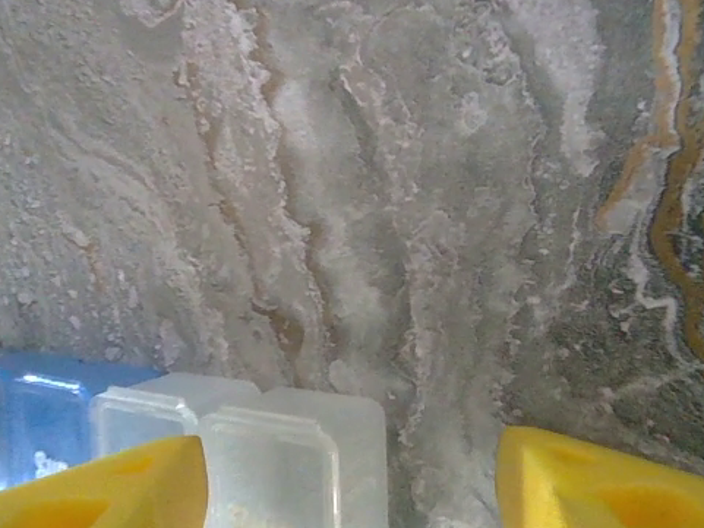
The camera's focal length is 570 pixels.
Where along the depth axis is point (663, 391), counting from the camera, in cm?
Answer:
8.8
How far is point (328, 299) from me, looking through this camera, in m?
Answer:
0.115
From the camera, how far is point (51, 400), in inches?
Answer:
4.9
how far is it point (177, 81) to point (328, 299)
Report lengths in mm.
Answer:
62
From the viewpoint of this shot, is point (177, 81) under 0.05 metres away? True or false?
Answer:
False.
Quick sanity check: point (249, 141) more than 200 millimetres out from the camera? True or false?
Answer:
False.
